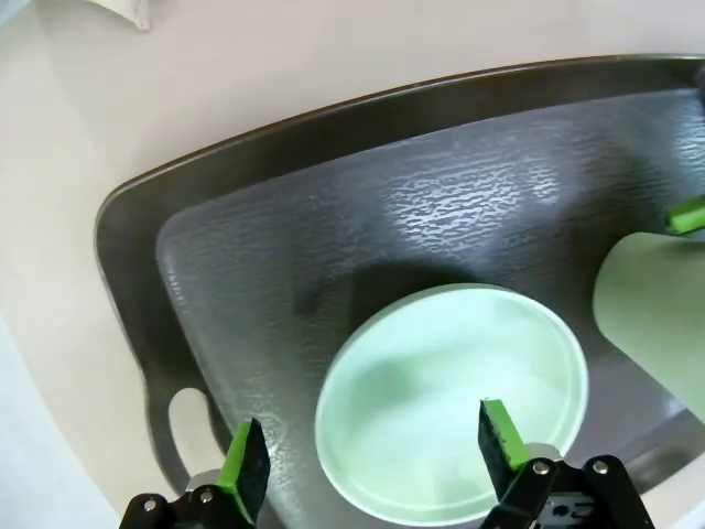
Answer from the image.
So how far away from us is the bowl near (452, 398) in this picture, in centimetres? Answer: 19.2 cm.
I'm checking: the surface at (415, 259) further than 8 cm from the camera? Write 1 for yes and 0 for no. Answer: 1
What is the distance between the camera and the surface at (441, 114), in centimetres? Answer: 17.9 cm.
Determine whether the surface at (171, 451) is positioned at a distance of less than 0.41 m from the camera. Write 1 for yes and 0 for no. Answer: 1
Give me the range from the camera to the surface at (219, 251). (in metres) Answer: 0.184 m.
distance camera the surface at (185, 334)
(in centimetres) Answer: 19.3 cm.
